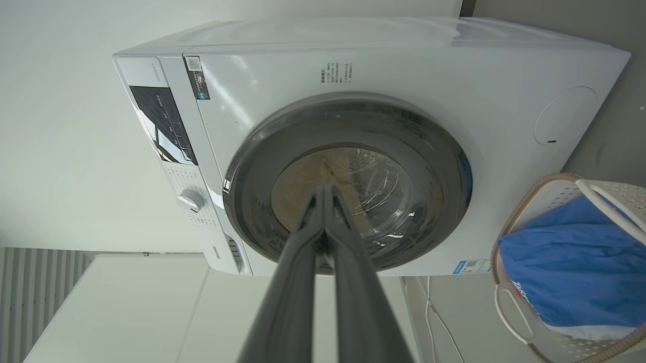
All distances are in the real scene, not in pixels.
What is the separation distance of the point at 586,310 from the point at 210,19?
1.182 metres

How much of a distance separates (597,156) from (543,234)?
198 mm

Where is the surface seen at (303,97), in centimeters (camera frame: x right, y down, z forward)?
(-2.7, -13.0, 39.6)

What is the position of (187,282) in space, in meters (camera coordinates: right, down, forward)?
(-0.753, 0.588, 1.399)

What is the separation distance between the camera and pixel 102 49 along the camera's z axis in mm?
870

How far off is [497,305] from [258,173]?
1.791 feet

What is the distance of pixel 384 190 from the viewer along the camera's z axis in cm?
57.4

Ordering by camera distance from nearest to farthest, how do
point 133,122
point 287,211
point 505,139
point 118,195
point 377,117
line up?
point 377,117
point 505,139
point 287,211
point 133,122
point 118,195

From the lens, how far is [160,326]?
120.4 centimetres

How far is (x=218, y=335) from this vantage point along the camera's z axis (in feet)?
3.828

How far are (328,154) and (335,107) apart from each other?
14.9 centimetres

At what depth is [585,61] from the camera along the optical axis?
36.6cm

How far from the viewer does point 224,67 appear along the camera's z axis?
36.7 centimetres

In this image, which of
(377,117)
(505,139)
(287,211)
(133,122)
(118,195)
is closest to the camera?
(377,117)

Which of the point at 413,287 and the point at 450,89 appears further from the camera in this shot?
the point at 413,287

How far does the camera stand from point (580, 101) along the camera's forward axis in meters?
0.405

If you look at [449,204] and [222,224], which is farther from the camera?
[222,224]

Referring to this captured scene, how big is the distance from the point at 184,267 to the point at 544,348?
162.7cm

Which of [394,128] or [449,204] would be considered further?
[449,204]

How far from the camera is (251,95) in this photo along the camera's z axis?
0.393m

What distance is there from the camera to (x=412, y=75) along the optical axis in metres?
0.377

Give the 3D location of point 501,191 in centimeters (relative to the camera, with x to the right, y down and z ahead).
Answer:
(38.6, 2.7, 52.4)

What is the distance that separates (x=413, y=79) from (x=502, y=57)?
0.441ft
